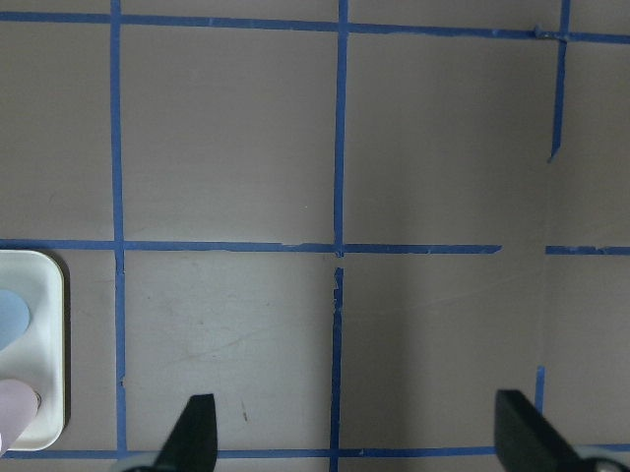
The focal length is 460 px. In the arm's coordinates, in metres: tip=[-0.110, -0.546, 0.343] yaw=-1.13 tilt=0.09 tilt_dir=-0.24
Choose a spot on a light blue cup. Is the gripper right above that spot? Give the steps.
Light blue cup: at (14, 310)
Where the gripper would land: (313, 276)
Gap right in the picture ≈ -0.309 m
Gap up in the picture ≈ -0.023 m
Picture right, in the arm's axes = (cos(yaw), sin(yaw)) = (cos(-1.13), sin(-1.13)) = (0.427, -0.904)
Picture up, in the arm's axes = (-sin(yaw), cos(yaw)) = (0.904, 0.427)
Move = gap right · picture right + gap up · picture up = -0.309 · (0.427, -0.904) + (-0.023) · (0.904, 0.427) = (-0.153, 0.270) m
Goal = tip + move = (-0.110, -0.546) + (-0.153, 0.270) = (-0.263, -0.276) m
Distance to move = √((-0.153)² + 0.270²) = 0.310 m
Lined up (within 0.02 m)? 0.310 ≥ 0.02, so no
